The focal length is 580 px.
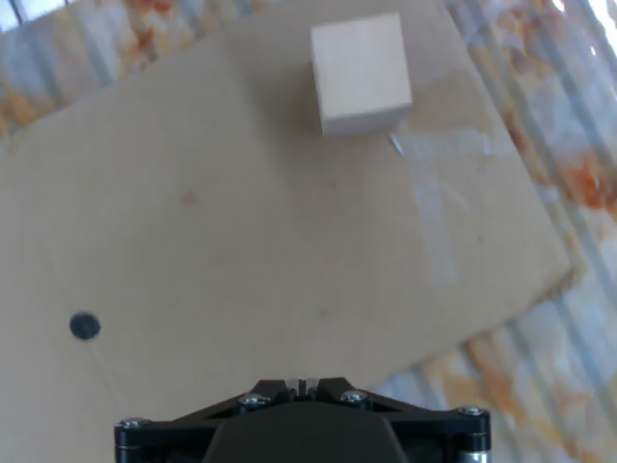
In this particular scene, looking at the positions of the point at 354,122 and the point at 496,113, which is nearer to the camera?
the point at 354,122

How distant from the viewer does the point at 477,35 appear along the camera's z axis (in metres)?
0.454

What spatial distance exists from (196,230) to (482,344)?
0.236 m

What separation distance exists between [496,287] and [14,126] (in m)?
0.391

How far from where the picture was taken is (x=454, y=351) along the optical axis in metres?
0.444

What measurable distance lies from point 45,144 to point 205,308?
0.175 m

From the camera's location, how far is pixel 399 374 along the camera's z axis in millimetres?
444

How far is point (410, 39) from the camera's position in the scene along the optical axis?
0.450 meters

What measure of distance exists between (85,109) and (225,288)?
17.5cm

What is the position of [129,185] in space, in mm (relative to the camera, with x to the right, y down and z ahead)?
(-137, -35, 445)

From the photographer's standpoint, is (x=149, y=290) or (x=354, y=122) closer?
(x=354, y=122)

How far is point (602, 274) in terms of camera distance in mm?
447

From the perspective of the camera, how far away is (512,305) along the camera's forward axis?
1.446 ft

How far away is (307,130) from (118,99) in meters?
0.148

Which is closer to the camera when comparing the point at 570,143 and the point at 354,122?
the point at 354,122

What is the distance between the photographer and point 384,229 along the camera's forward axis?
44.3 centimetres

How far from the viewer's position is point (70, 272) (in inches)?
17.43

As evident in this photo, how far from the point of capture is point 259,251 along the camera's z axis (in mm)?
442

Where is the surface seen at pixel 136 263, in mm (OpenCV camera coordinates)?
(-131, 24, 443)

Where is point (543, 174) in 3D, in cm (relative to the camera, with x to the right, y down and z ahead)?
(18.1, -4.4, 45.0)

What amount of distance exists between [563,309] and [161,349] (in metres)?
0.308
